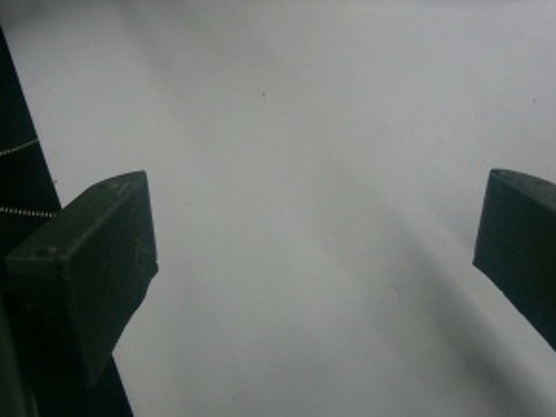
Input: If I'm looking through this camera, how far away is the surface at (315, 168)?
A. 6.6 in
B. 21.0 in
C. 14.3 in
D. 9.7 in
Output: A. 6.6 in
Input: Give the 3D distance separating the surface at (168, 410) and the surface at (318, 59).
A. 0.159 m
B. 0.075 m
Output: A. 0.159 m
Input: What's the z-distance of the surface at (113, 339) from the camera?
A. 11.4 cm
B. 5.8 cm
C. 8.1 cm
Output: C. 8.1 cm
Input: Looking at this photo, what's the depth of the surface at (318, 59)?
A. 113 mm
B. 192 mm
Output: B. 192 mm
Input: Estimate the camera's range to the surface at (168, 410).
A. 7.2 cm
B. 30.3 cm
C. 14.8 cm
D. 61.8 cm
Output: C. 14.8 cm
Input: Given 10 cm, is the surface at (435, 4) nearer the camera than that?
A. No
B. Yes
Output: A. No
